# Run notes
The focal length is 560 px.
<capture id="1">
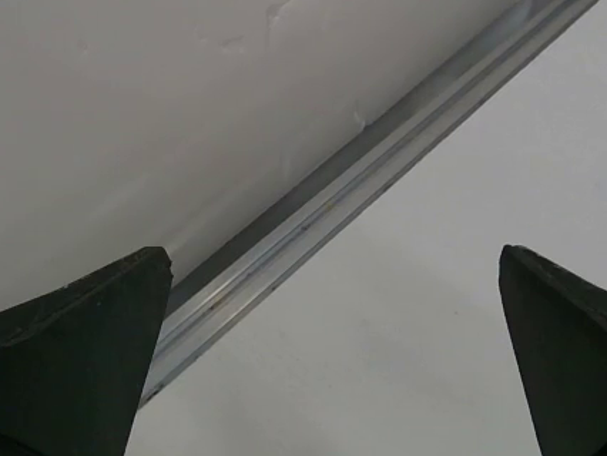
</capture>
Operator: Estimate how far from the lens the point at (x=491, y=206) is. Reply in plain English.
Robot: The point at (x=491, y=206) sits 13.6 inches from the camera.
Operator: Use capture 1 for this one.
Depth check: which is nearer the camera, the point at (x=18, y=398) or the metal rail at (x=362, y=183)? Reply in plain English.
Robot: Between the point at (x=18, y=398) and the metal rail at (x=362, y=183), the one closer to the camera is the point at (x=18, y=398).
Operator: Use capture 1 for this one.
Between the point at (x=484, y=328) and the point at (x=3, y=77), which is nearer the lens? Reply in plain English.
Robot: Between the point at (x=3, y=77) and the point at (x=484, y=328), the one closer to the camera is the point at (x=3, y=77).
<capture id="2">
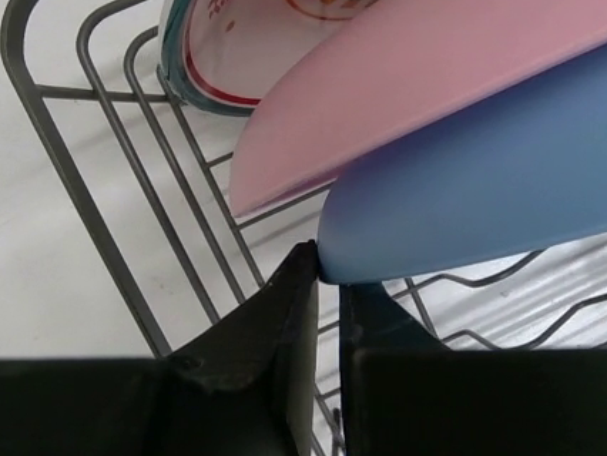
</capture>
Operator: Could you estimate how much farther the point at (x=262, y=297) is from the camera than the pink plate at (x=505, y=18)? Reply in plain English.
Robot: The point at (x=262, y=297) sits deeper in the scene than the pink plate at (x=505, y=18), by 1.2 inches.
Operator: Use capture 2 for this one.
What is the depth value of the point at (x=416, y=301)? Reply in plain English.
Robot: The camera depth at the point at (x=416, y=301) is 11.2 inches.
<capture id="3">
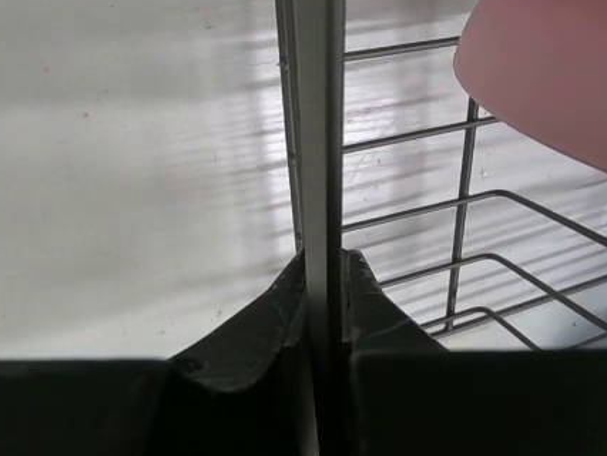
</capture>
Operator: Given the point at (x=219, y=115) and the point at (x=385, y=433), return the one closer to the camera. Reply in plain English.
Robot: Depth-wise, of the point at (x=219, y=115) and the point at (x=385, y=433), the nearer is the point at (x=385, y=433).
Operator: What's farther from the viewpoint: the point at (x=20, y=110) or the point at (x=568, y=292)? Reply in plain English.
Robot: Out of the point at (x=20, y=110) and the point at (x=568, y=292), the one further from the camera is the point at (x=568, y=292).
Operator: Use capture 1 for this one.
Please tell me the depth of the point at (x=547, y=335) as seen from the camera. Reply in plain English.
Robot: From where the picture was taken, the point at (x=547, y=335) is about 4.4 inches away.
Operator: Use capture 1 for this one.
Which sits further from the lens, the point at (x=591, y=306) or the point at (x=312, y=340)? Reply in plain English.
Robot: From the camera's viewpoint, the farther of the point at (x=312, y=340) and the point at (x=591, y=306) is the point at (x=312, y=340).
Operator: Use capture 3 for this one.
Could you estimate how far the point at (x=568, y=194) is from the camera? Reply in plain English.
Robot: The estimated depth of the point at (x=568, y=194) from the camera is 9.7 inches.
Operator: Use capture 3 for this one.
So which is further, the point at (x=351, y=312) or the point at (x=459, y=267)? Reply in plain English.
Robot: Between the point at (x=459, y=267) and the point at (x=351, y=312), the one that lies farther from the camera is the point at (x=459, y=267).
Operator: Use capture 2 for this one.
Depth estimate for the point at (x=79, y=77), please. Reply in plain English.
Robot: The camera is separated from the point at (x=79, y=77) by 10.2 inches.
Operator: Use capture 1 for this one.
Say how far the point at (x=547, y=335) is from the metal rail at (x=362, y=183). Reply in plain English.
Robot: The estimated distance from the metal rail at (x=362, y=183) to the point at (x=547, y=335) is 11.0 inches.
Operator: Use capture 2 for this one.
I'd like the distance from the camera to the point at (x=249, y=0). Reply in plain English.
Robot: The camera sees the point at (x=249, y=0) at a depth of 5.8 inches.
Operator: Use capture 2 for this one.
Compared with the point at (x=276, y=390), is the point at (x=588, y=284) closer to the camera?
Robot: No.
